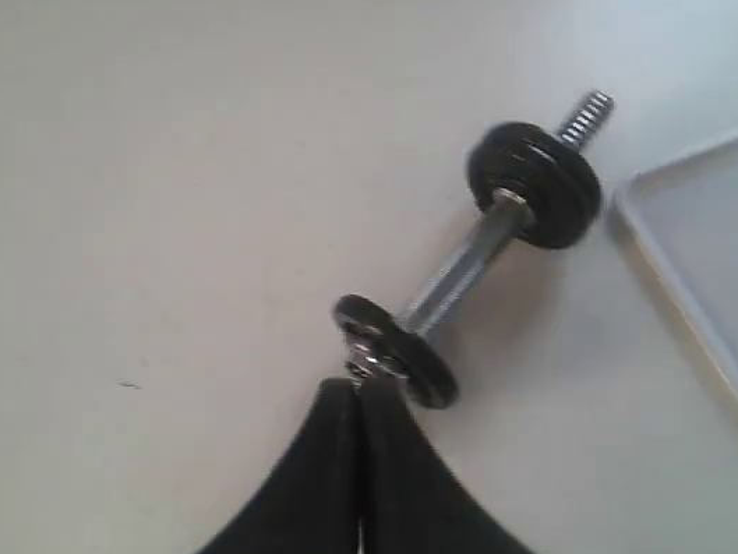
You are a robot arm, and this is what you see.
Does the single plate seen at (394, 350) lie beyond 20 inches of the camera? True or false?

False.

Roughly how far is the single plate seen at (394, 350) from the spot at (218, 219) in the actual scene? Don't use digits.

Eight inches.

In the actual world, the spot at (734, 264) is how far from the spot at (497, 433)? Don't use digits.

Eight inches.

Tell which is farther away: the spot at (677, 103) or the spot at (495, 461).

The spot at (677, 103).

What is the depth value of the spot at (726, 483)? Don't use digits.

Seventeen inches.

Report the depth value at the spot at (158, 240). Don't use digits.

Twenty inches.

camera to the spot at (218, 219) longer than camera to the spot at (497, 433)? True or false?

True.

Give the 3D distance separating the spot at (677, 103) and the spot at (158, 240). Don't use digits.

Seventeen inches.

